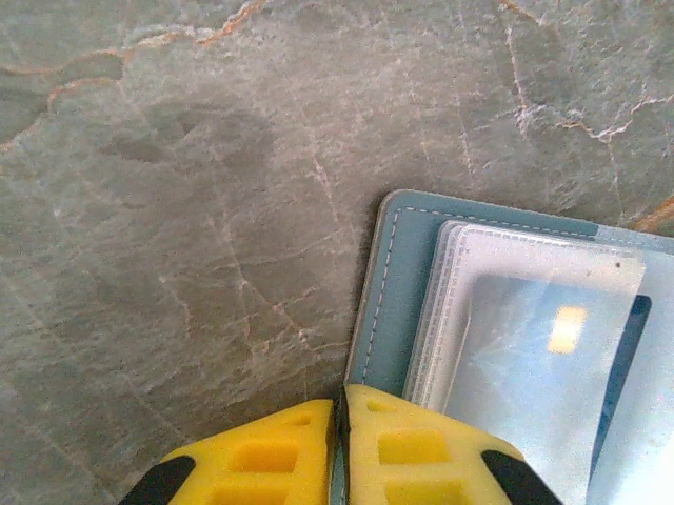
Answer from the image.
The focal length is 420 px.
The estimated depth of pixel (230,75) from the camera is 74 mm.
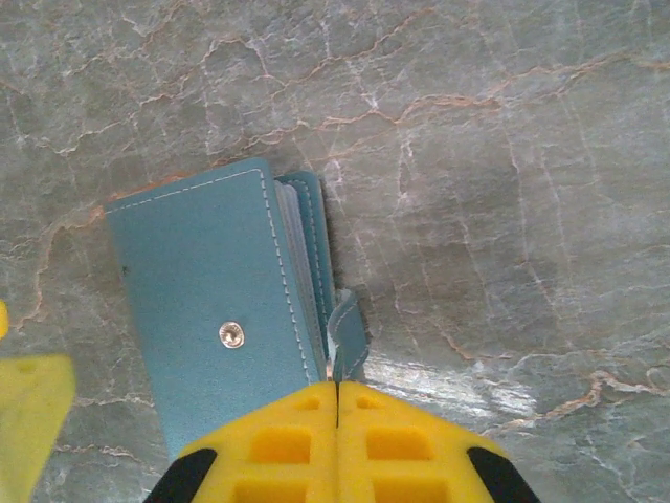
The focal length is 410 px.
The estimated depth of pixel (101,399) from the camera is 183 mm.
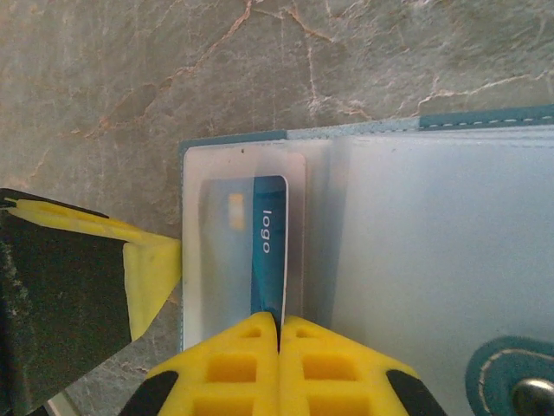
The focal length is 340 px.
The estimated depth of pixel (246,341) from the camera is 75 mm.
